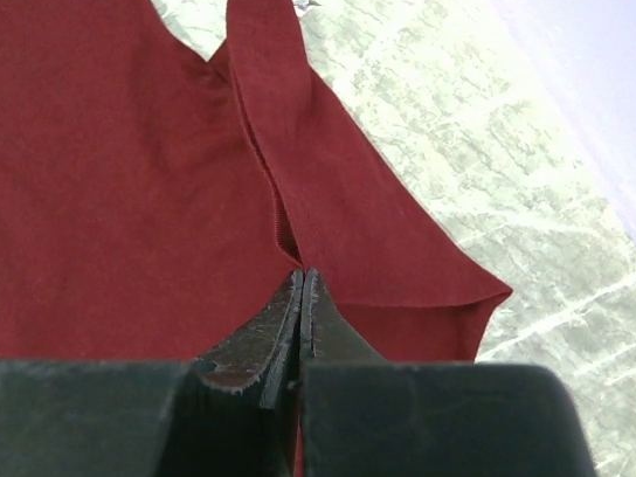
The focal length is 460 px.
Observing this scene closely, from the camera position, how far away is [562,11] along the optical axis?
286 mm

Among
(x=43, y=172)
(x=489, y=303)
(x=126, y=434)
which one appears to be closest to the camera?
(x=126, y=434)

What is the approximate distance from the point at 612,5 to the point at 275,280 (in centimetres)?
28.0

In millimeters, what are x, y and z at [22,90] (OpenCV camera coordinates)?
(-157, -79, 241)

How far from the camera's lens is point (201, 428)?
0.04 meters

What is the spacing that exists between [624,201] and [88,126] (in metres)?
0.34

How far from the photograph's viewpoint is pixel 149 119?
251 mm

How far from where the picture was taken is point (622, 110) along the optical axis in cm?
29.8

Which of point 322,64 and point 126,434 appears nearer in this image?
point 126,434

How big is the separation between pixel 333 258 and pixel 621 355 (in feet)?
0.72

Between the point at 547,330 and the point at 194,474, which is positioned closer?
the point at 194,474

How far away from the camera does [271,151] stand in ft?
0.83

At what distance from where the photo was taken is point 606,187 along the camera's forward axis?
301 millimetres

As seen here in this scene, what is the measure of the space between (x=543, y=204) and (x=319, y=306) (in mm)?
238

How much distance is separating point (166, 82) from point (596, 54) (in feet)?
0.89

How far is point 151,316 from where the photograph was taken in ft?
0.86

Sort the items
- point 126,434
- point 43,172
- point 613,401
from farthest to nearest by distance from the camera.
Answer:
point 613,401, point 43,172, point 126,434

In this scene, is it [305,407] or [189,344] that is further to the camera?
[189,344]

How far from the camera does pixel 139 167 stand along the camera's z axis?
0.830ft

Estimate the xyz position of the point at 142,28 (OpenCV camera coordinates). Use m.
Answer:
(-0.096, -0.115, 0.247)

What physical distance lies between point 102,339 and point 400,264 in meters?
0.17

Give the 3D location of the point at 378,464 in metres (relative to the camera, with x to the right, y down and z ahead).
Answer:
(0.004, 0.015, 0.030)

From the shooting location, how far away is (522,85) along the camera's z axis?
0.940 feet
